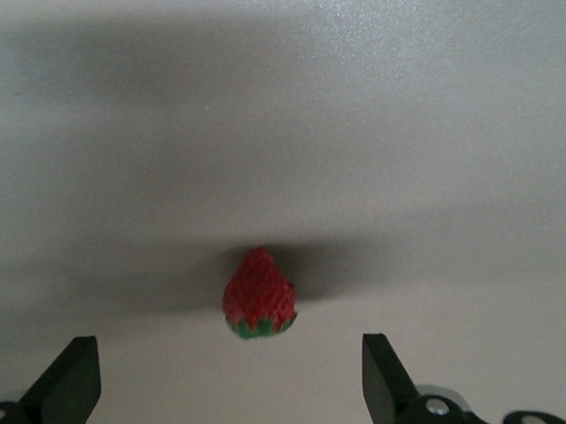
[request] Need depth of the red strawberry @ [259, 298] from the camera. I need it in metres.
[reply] 0.180 metres.
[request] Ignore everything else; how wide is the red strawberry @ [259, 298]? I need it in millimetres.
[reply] 29 millimetres.
